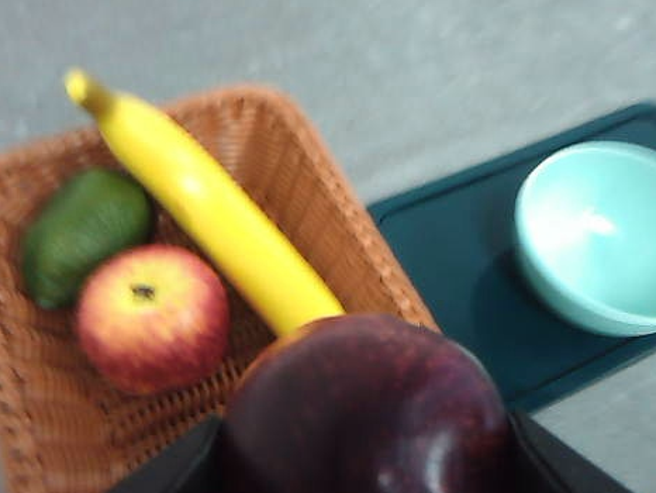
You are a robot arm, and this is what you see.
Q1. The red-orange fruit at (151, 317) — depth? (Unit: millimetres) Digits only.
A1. 293

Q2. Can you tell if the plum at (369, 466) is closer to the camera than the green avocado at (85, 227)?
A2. yes

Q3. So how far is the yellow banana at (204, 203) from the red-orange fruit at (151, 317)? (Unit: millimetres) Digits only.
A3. 75

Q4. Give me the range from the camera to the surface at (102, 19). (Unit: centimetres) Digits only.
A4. 51.8

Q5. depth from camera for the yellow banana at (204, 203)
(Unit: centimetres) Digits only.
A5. 34.3

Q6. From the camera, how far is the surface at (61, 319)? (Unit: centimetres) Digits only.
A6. 34.9

